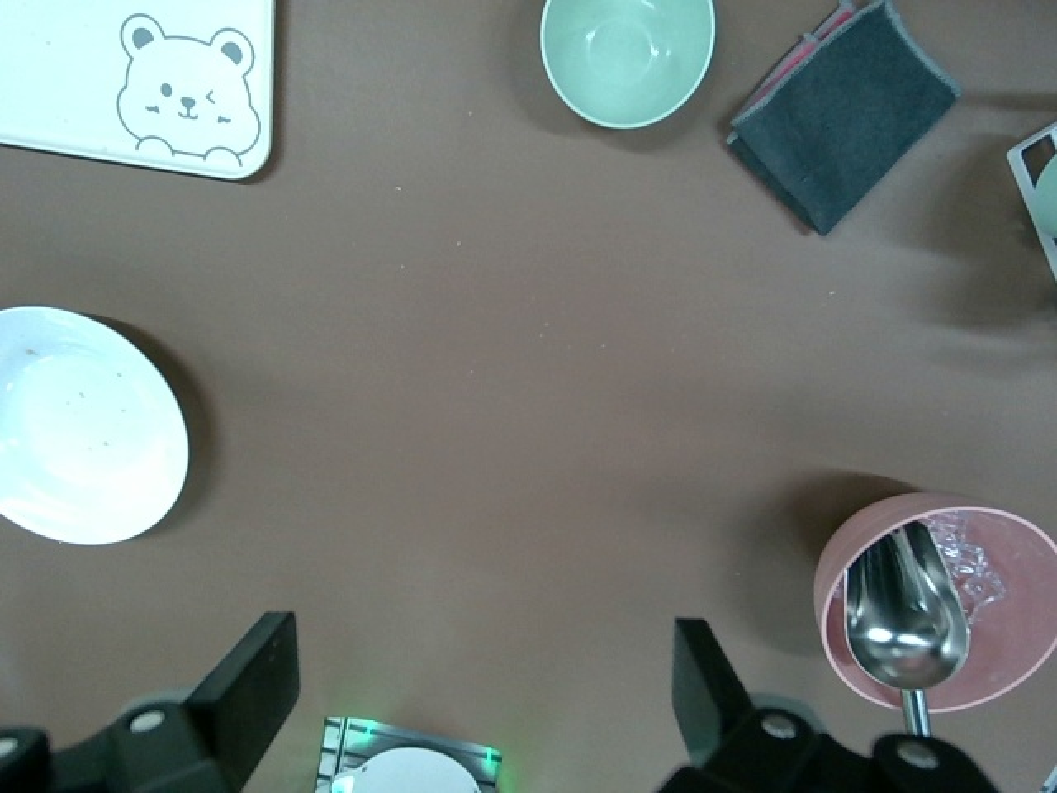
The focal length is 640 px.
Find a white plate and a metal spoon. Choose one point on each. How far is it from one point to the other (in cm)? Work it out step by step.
White plate: at (93, 433), depth ~ 59.3 cm
Metal spoon: at (904, 618), depth ~ 55.4 cm
Offset in the image plane ~ 75.4 cm
Depth offset = 59.3 - 55.4 = 3.9 cm
Distance = sqrt(offset in the image plane**2 + depth offset**2) = sqrt(75.4**2 + 3.9**2) = 75.5 cm
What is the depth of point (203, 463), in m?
0.607
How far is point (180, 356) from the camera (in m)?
0.576
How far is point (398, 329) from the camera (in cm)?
56.0
